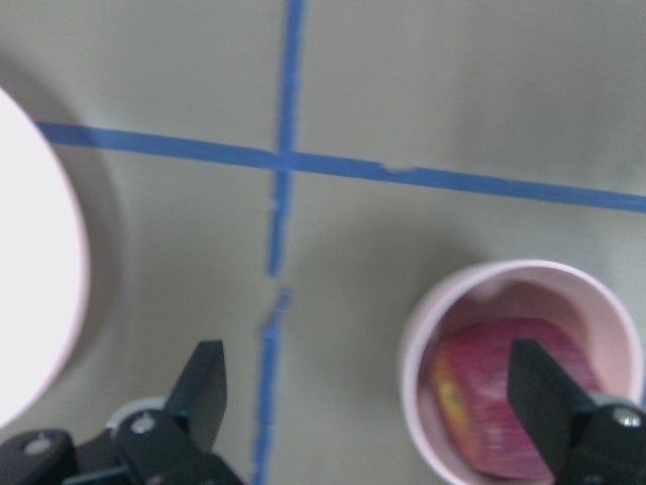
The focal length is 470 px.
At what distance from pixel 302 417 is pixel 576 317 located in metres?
0.161

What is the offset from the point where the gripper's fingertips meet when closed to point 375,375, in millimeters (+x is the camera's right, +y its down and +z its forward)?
(14, 39, 115)

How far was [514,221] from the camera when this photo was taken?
10.74 inches

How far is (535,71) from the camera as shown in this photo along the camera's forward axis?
263 mm

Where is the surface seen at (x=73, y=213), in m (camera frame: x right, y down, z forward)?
(-0.117, -0.012, 0.214)

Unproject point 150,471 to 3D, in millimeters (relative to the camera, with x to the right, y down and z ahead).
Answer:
(-31, 40, 82)

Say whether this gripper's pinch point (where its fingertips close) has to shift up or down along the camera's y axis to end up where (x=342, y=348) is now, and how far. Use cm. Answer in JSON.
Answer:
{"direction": "down", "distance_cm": 2.2}

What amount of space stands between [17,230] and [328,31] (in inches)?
7.26

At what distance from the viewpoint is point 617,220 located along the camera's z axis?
0.924 feet

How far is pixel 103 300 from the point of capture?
24.7 centimetres

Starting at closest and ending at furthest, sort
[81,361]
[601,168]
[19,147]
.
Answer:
[19,147], [81,361], [601,168]

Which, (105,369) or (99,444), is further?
(105,369)

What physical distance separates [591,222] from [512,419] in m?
0.133

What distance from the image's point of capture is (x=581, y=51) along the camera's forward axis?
0.265 meters

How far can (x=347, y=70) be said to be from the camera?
24.9 centimetres

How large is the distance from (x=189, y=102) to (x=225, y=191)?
4.8cm

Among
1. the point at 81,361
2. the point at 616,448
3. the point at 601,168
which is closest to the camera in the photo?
the point at 616,448

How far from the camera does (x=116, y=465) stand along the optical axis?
9.1cm

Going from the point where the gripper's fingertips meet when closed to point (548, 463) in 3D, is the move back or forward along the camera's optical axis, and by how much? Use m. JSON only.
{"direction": "back", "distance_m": 0.041}

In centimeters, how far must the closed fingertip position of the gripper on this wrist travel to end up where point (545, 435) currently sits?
6.0

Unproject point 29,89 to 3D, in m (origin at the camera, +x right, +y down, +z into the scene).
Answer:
(-0.147, -0.074, 0.229)

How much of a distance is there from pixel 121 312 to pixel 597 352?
0.252m

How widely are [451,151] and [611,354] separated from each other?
0.135 m

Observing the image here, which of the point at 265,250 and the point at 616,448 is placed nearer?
the point at 616,448

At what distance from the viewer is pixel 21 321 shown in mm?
235

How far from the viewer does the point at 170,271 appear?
25.0cm
